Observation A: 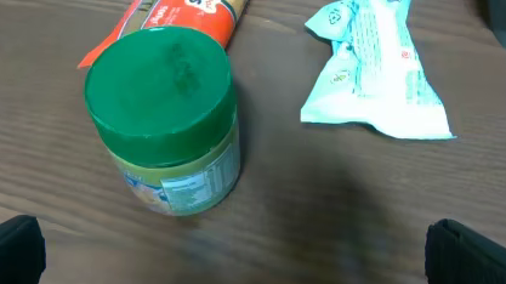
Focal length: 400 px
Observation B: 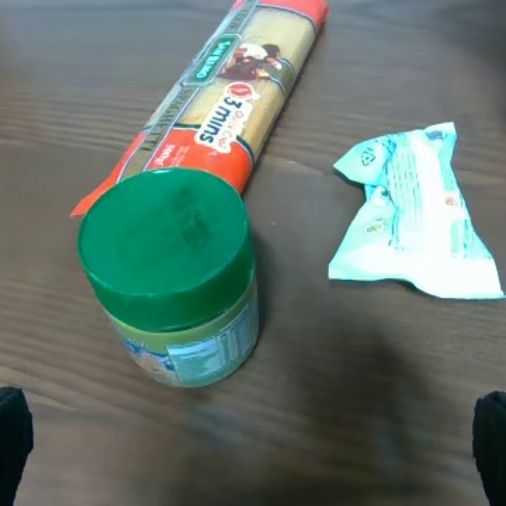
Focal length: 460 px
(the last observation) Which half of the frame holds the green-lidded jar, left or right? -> Left.
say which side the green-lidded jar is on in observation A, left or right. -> Left.
